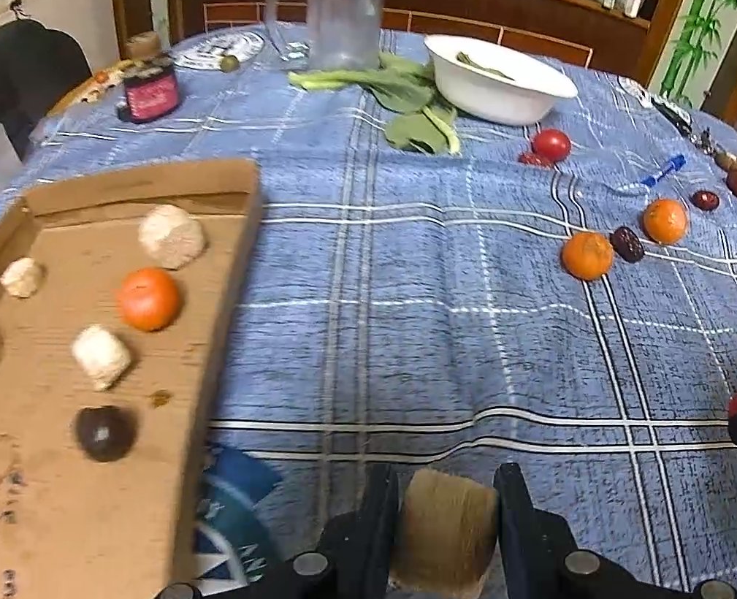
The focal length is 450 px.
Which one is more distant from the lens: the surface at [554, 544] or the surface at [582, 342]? The surface at [582, 342]
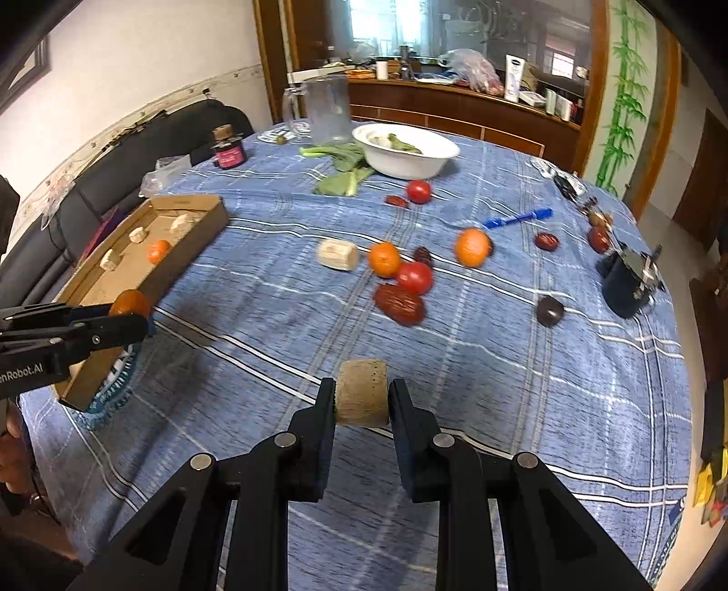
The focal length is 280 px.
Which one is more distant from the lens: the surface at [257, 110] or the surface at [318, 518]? The surface at [257, 110]
